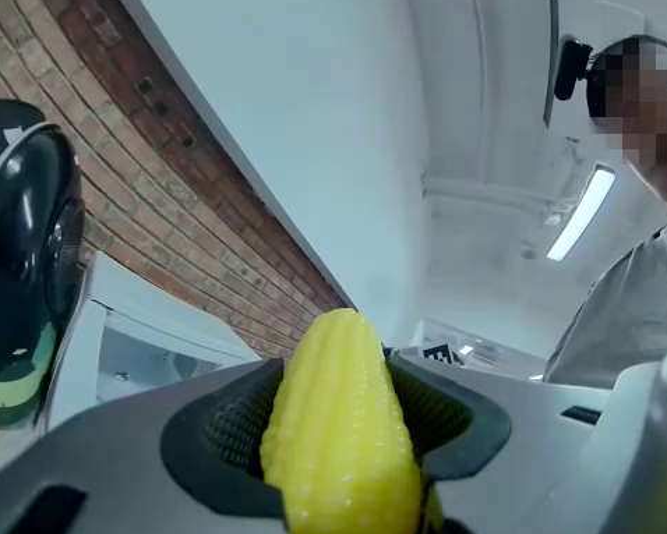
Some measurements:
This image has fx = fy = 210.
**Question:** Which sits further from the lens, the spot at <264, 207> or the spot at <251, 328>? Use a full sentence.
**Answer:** Comparing the spot at <251, 328> with the spot at <264, 207>, the object at greater depth is the spot at <251, 328>.

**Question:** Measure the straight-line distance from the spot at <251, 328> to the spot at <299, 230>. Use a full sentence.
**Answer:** The Euclidean distance from the spot at <251, 328> to the spot at <299, 230> measures 462mm.

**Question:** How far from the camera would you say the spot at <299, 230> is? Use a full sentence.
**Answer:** Looking through the camera, the spot at <299, 230> is about 719mm away.

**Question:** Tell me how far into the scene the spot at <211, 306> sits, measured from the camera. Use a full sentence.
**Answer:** The picture puts the spot at <211, 306> at a depth of 661mm.

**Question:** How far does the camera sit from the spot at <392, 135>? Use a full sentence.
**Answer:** The depth of the spot at <392, 135> is 1060mm.

